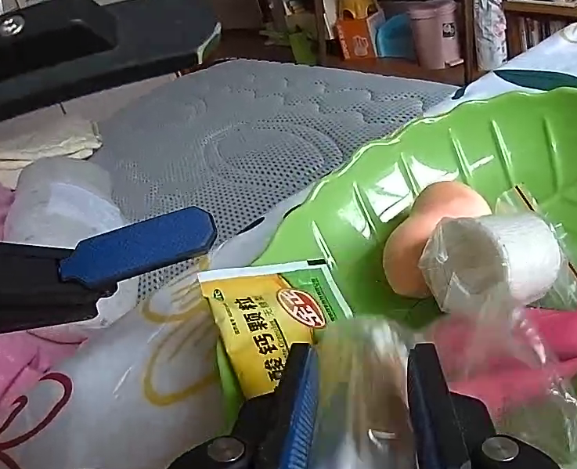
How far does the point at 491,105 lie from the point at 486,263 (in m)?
0.12

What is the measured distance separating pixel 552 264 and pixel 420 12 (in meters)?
2.35

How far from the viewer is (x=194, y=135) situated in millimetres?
1399

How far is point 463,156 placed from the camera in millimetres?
238

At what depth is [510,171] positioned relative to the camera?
0.767 feet

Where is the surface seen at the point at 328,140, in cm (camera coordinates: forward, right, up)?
(107.6, 8.8, 21.2)

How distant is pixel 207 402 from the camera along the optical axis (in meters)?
0.21

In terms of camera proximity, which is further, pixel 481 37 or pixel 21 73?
pixel 481 37

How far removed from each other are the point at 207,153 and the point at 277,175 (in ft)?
1.06

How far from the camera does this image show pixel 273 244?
20.6cm

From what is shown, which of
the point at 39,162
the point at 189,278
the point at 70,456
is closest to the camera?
the point at 70,456

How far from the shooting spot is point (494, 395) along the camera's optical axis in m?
0.12

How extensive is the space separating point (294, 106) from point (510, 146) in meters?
1.13

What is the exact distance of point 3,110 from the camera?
7.6 centimetres

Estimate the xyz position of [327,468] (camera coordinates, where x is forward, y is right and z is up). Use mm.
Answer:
(102, 7, -54)

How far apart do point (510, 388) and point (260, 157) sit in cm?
101.9

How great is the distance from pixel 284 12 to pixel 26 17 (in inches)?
129.50

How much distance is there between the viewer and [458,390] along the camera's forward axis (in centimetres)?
12.8

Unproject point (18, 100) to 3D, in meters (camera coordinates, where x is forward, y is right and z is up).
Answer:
(0.075, -0.050, 0.023)

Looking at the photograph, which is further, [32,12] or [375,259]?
[375,259]

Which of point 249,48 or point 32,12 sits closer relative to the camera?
point 32,12

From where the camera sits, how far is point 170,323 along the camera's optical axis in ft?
0.85

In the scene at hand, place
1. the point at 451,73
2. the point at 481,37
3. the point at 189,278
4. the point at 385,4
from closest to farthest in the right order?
1. the point at 189,278
2. the point at 481,37
3. the point at 451,73
4. the point at 385,4
